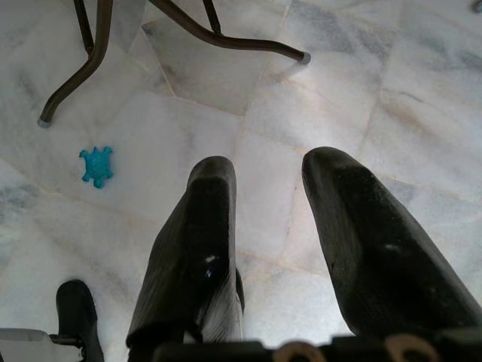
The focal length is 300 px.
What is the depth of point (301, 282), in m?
0.631
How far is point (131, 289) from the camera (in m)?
0.632
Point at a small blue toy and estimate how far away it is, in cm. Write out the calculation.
Location: (98, 170)
Edges: (95, 147), (97, 188)
Size in pixels = sqrt((97 - 95)**2 + (188 - 147)**2) = 41 px
Physical size ~ 9.0 cm
Depth = focal length * physical size / size in pixels = 300 * 9.0 / 41 = 65.9 cm
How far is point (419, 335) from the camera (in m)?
0.085
